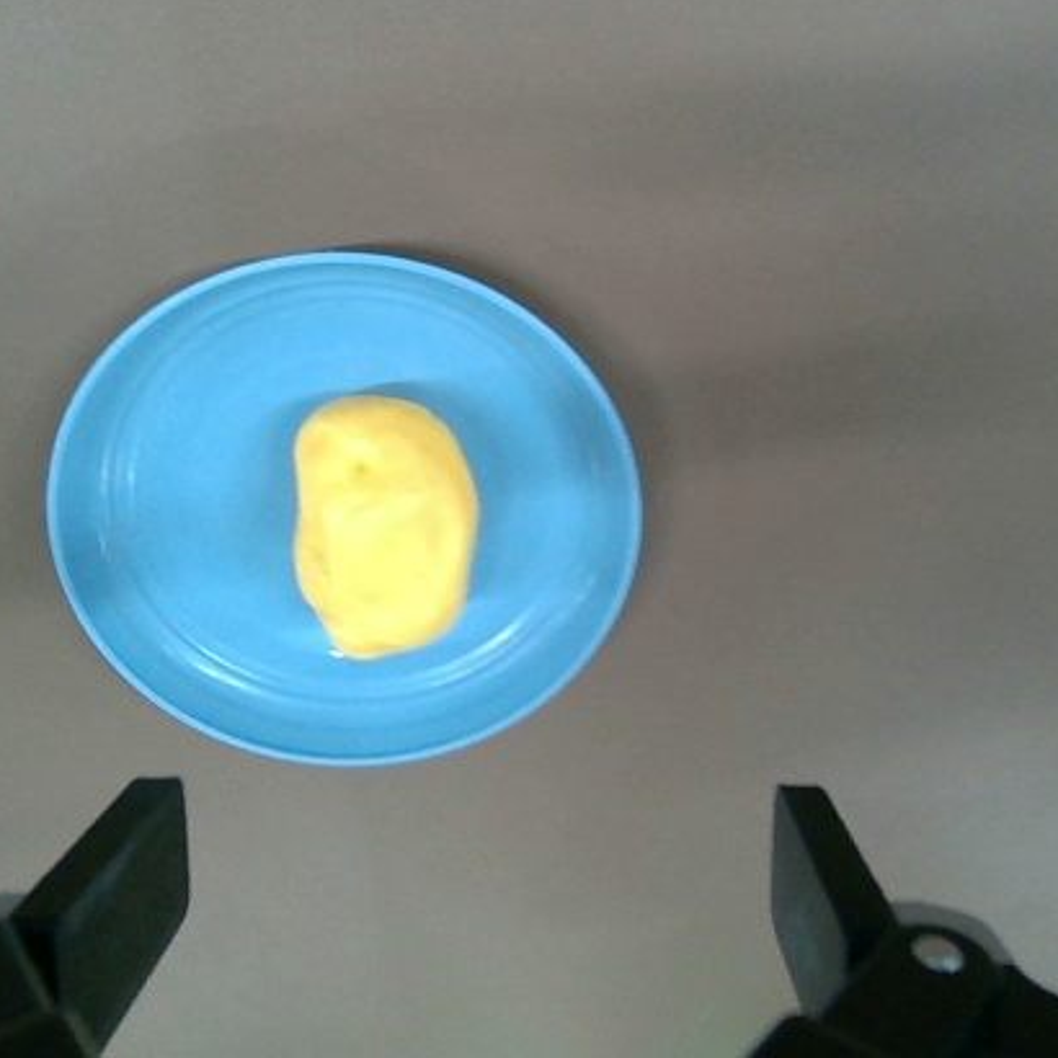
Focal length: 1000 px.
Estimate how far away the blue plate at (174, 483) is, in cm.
33.3
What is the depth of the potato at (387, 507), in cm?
33.2
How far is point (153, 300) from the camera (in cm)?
32.4
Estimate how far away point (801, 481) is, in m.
0.38
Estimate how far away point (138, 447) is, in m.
0.34
